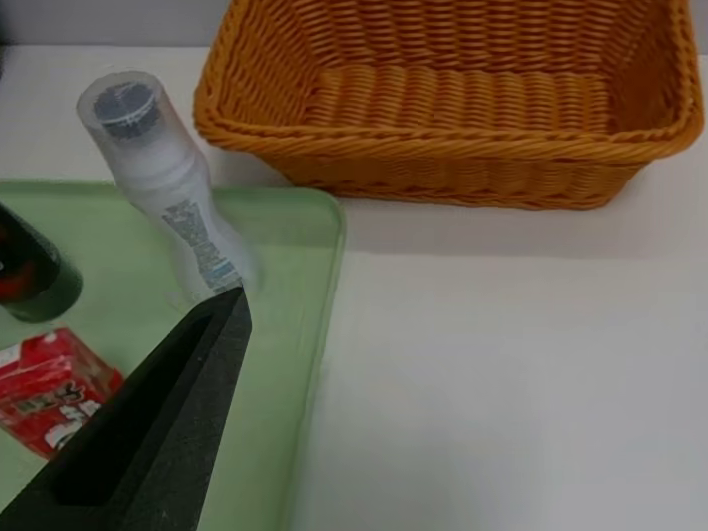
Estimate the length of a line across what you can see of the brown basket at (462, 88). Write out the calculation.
Actual span ≈ 29.5 cm
Edges: (197, 90), (700, 90)
Apparent span = 700 - 197 = 503 px
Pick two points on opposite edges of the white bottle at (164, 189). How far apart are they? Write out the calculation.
Actual span ≈ 3.9 cm
Edges: (136, 206), (206, 165)
Apparent span = √((206 - 136)² + (206 - 165)²) = 81 px
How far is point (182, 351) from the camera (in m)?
0.099
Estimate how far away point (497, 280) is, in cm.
41.4
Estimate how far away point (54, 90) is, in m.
0.525
